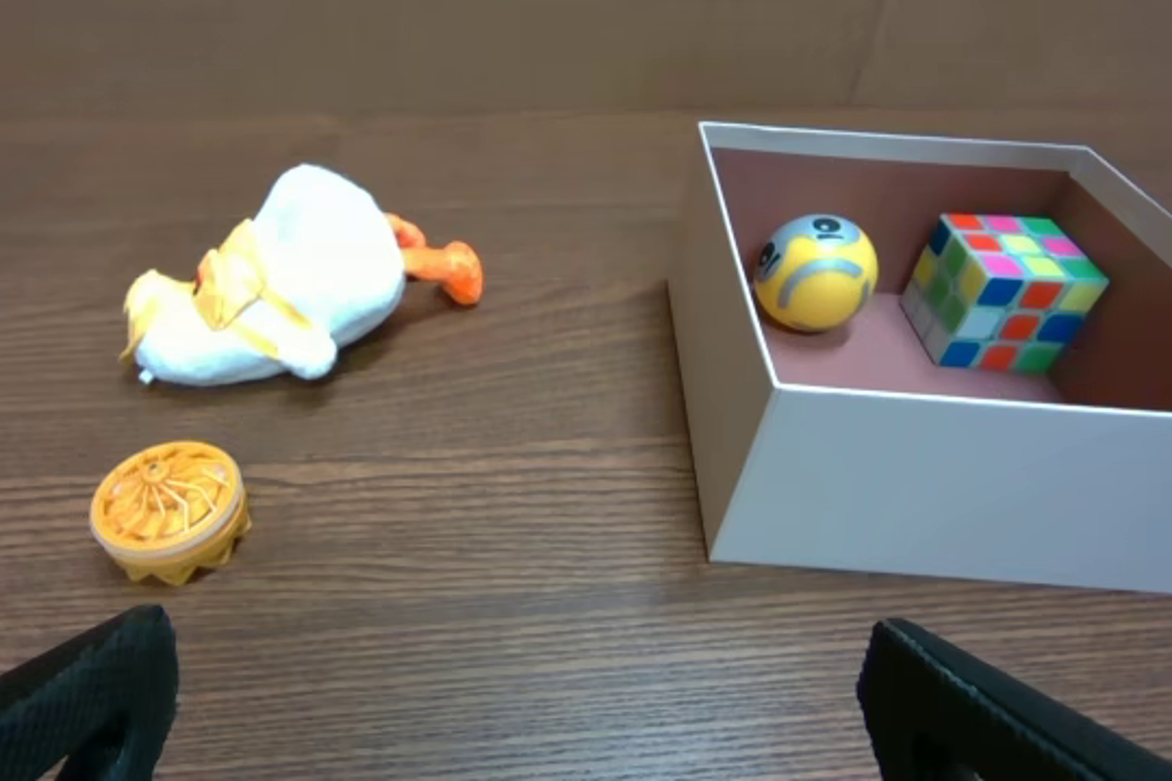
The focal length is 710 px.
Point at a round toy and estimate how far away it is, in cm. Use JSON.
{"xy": [817, 261], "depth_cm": 33.4}
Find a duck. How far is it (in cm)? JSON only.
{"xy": [291, 291], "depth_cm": 30.2}
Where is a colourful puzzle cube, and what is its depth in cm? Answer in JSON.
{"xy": [1005, 289], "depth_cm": 32.3}
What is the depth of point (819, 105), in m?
0.607
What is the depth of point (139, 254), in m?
0.407
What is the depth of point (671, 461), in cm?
30.6
